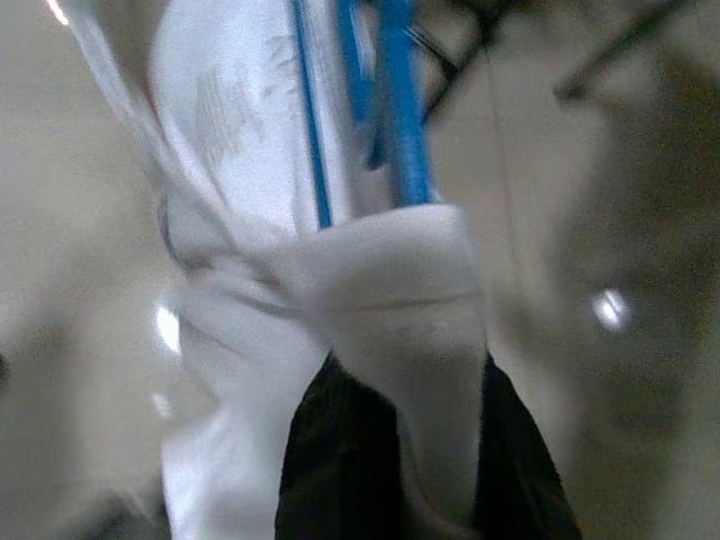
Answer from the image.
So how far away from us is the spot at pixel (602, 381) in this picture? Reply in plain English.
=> 900 mm or so.
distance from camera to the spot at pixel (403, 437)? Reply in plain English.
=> 64 mm or so.
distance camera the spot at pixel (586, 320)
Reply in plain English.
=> I'd say 919 mm.
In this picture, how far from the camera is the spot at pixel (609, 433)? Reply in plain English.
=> Estimated at 882 mm.
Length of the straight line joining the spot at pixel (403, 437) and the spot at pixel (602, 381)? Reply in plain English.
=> Best guess: 979 mm.
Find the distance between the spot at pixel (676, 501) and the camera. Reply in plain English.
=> Roughly 882 mm from the viewpoint.
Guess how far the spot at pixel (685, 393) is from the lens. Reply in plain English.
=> Approximately 933 mm.
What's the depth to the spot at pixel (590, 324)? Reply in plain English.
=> 918 mm from the camera.
